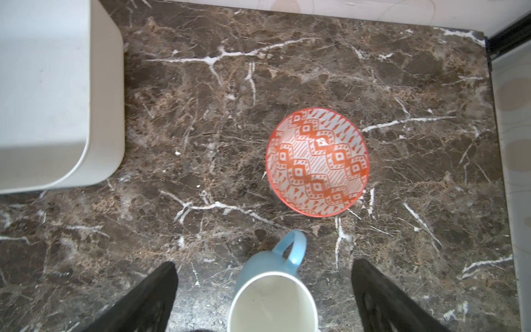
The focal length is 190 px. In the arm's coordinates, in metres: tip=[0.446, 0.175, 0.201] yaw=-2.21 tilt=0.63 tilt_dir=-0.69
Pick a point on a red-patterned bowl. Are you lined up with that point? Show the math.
Red-patterned bowl: pixel (316, 153)
Where the gripper would land if lowered vertically: (259, 221)
Offset right in the image: about 0.078 m
Offset up in the image: about 0.089 m
Image right, in the arm's axes = (cos(yaw), sin(yaw)) = (cos(-2.21), sin(-2.21)) = (-0.597, -0.803)
Image up, in the arm's axes = (-sin(yaw), cos(yaw)) = (0.803, -0.597)
Move = offset right * image right + offset up * image up = 0.078 * (-0.597, -0.803) + 0.089 * (0.803, -0.597) = (0.025, -0.116) m
Goal = tip + move = (0.446, 0.175) + (0.025, -0.116) = (0.471, 0.059) m
Distance to move = sqrt(0.025^2 + (-0.116)^2) = 0.119 m
Lined up (within 0.02 m)? 0.119 >= 0.02, so no
